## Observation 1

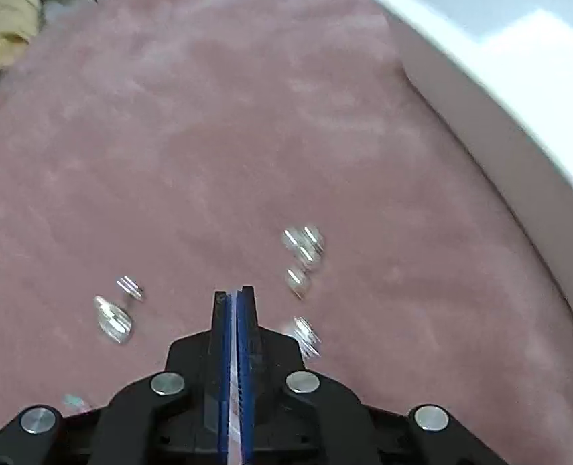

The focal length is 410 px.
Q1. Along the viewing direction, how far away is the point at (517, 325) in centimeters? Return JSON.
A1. {"estimate_cm": 16.7}

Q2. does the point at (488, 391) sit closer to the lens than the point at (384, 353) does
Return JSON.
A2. {"estimate": true}

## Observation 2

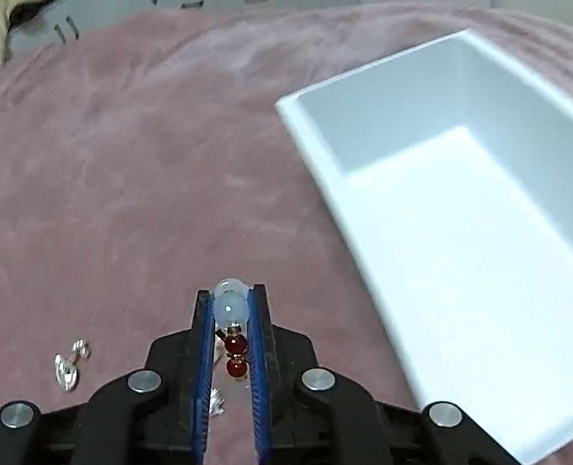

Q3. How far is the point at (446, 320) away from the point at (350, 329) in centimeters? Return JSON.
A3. {"estimate_cm": 6.6}

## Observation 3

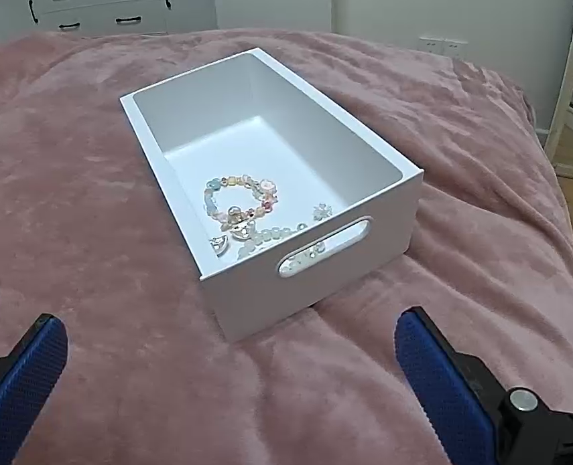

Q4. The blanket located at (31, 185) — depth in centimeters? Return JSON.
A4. {"estimate_cm": 46.0}

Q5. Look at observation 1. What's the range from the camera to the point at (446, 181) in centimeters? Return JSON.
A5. {"estimate_cm": 23.1}

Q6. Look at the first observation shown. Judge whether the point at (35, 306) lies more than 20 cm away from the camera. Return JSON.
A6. {"estimate": true}

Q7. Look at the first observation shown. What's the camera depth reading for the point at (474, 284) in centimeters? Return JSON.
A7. {"estimate_cm": 18.9}

